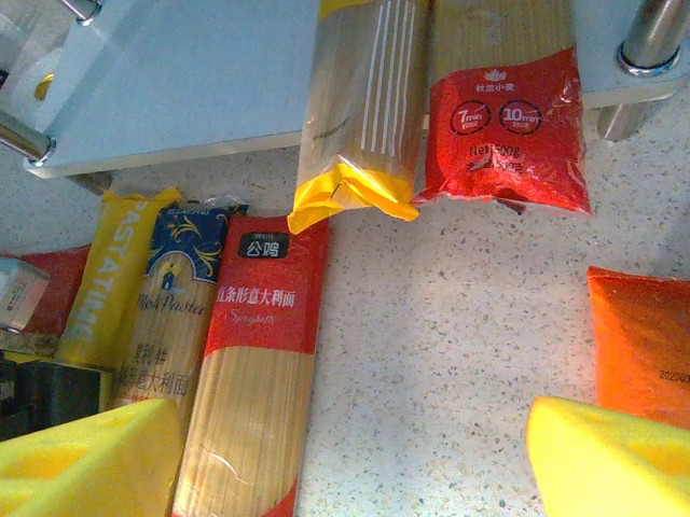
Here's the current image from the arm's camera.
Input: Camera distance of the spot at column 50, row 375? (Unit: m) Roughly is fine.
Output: Roughly 0.26 metres from the viewpoint.
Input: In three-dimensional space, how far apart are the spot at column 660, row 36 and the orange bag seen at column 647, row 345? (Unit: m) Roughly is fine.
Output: Approximately 0.16 metres.
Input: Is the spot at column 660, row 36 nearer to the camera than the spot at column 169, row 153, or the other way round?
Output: That's the spot at column 660, row 36.
